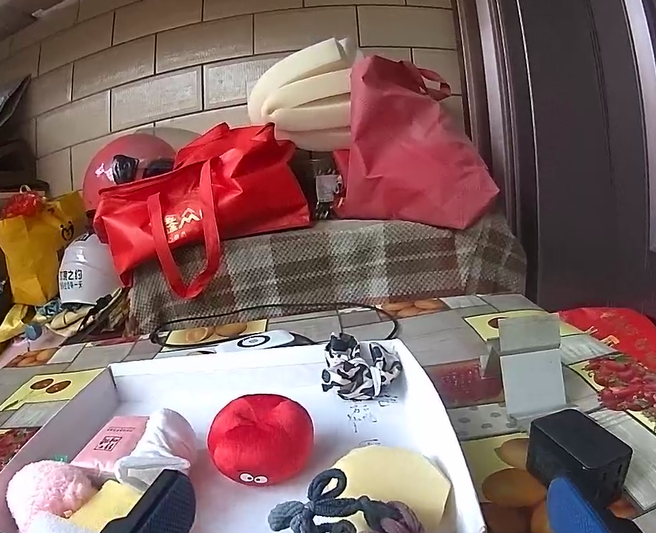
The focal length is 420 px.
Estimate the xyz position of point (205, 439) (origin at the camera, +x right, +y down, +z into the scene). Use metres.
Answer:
(-0.099, 0.130, 0.299)

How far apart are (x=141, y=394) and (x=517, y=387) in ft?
1.128

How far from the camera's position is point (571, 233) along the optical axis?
68.2cm

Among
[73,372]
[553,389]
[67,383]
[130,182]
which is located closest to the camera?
[553,389]

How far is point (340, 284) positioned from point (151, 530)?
0.647 metres

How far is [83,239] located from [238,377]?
2.180 ft

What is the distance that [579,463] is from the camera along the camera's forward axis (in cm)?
17.6

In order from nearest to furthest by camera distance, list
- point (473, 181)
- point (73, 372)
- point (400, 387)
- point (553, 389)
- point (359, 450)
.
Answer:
point (359, 450) < point (553, 389) < point (400, 387) < point (73, 372) < point (473, 181)

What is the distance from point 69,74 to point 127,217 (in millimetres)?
675

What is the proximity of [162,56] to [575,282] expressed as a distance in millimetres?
1124

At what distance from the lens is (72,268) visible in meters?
0.794

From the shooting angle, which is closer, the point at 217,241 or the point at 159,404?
the point at 159,404

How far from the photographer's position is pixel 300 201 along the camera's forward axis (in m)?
0.757

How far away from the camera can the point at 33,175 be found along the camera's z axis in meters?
0.983

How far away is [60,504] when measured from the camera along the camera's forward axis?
17.5 centimetres

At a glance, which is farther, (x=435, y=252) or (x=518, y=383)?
(x=435, y=252)

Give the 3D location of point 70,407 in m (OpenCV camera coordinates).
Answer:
(-0.227, 0.108, 0.301)

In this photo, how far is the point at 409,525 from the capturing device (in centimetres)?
15.7

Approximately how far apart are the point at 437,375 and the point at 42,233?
885mm

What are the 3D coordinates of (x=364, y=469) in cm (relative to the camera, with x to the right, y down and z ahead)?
(1.9, 10.8, 20.7)

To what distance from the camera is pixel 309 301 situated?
0.722 meters

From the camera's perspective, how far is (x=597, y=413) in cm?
26.9

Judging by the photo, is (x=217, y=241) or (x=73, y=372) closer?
(x=73, y=372)
